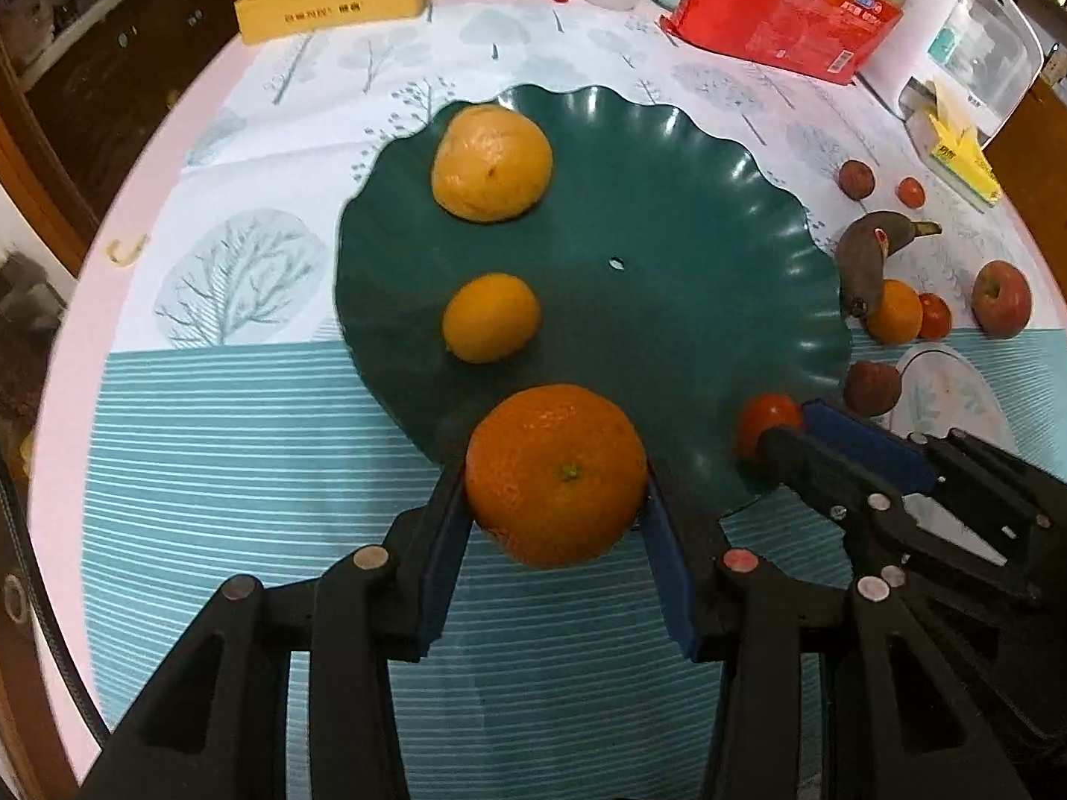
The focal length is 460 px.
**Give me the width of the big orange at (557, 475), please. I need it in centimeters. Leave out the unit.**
4.2

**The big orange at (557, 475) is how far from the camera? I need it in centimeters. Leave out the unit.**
9.6

